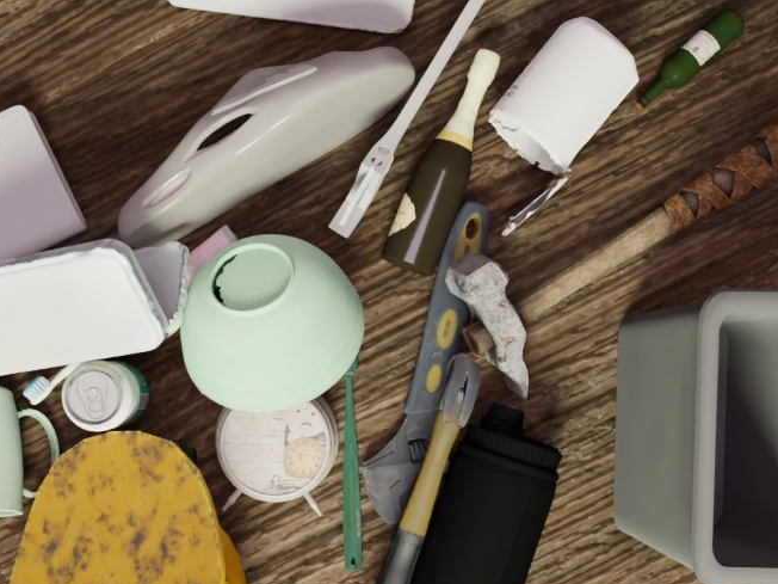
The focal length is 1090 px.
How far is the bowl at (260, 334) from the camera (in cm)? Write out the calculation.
Edges: (181, 324), (364, 322)
Actual size across the line of sight ≈ 14.3 cm
Apparent size = √((364 - 181)² + (324 - 322)²) = 183 px
Depth = focal length · actual size / apparent size = 1090 · 14.3 / 183 = 85.2 cm
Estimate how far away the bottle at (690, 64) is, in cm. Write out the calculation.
Edges: (635, 105), (739, 14)
Actual size across the line of sight ≈ 11.2 cm
Apparent size = √((739 - 635)² + (105 - 14)²) = 138 px
Depth = focal length · actual size / apparent size = 1090 · 11.2 / 138 = 88.5 cm
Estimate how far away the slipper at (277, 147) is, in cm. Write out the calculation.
Edges: (116, 224), (406, 56)
Actual size across the line of sight ≈ 26.7 cm
Apparent size = √((406 - 116)² + (224 - 56)²) = 335 px
Depth = focal length · actual size / apparent size = 1090 · 26.7 / 335 = 86.9 cm
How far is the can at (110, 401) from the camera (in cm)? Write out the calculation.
Edges: (61, 396), (148, 396)
Actual size across the line of sight ≈ 7.0 cm
Apparent size = 148 - 61 = 87 px
Depth = focal length · actual size / apparent size = 1090 · 7.0 / 87 = 87.7 cm
